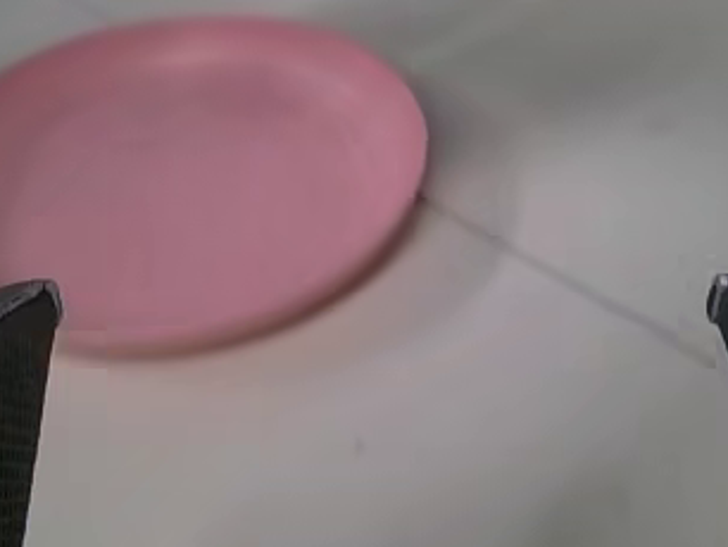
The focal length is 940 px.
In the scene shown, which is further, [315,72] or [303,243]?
[315,72]

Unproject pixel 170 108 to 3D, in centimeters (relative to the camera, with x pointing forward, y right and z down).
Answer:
(39.8, -8.4, -7.2)

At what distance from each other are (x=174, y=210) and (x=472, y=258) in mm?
112

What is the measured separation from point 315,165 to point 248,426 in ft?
0.401

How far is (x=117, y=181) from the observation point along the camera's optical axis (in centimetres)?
36.6

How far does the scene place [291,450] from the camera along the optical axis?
27.2cm

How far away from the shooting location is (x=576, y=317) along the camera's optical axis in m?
0.309

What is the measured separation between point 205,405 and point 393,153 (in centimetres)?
12.3

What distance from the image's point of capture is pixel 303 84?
394 mm

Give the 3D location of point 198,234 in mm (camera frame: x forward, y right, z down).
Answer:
(338, -60, -14)

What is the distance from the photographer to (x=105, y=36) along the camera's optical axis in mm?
413

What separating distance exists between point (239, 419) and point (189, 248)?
0.078m

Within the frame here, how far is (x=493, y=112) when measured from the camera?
0.397 metres

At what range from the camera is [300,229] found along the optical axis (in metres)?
0.334

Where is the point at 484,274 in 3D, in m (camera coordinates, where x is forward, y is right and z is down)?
(0.325, 0.040, 0.000)

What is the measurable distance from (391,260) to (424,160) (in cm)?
4.0

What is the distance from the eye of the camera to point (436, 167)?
0.369m

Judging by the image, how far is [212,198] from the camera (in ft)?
1.161

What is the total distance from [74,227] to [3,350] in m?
0.276
